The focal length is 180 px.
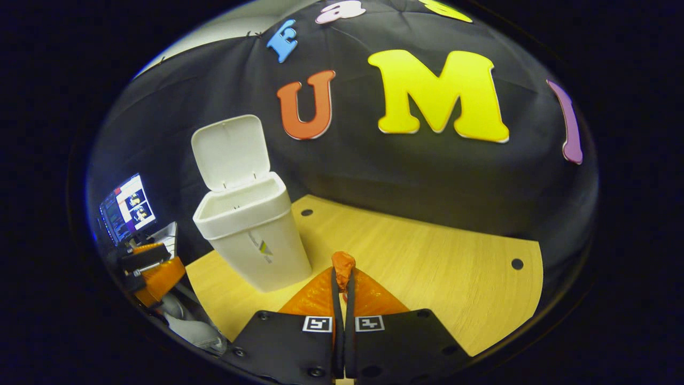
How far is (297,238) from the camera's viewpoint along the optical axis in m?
0.32

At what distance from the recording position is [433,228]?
0.52 meters

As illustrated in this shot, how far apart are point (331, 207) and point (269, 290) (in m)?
0.47

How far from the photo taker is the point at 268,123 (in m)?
0.60

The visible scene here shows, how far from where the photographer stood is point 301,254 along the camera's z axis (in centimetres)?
34.1

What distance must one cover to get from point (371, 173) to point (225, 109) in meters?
0.76

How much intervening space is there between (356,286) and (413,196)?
456mm

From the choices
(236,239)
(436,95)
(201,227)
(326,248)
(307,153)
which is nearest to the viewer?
(201,227)

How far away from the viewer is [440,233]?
1.583ft

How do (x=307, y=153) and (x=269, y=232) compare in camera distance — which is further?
(x=307, y=153)

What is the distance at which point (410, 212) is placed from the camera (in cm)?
55.0

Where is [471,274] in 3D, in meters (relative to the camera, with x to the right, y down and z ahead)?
(0.339, 0.230, 0.309)

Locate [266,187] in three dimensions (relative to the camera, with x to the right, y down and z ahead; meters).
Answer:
(-0.214, -0.033, 0.445)

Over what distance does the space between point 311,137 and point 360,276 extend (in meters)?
0.56

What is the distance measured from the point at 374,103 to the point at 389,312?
0.50 meters

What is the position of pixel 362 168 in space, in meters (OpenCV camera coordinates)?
(0.064, -0.107, 0.537)

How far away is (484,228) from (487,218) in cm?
5.4

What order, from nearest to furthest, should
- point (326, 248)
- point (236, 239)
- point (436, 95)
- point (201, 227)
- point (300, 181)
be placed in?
point (201, 227) < point (236, 239) < point (436, 95) < point (326, 248) < point (300, 181)

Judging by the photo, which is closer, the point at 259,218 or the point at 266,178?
the point at 259,218

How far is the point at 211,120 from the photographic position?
610 mm

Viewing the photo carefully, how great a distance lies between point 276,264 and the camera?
308 mm

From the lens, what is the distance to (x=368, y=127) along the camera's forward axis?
1.479 ft

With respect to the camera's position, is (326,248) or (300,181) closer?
(326,248)
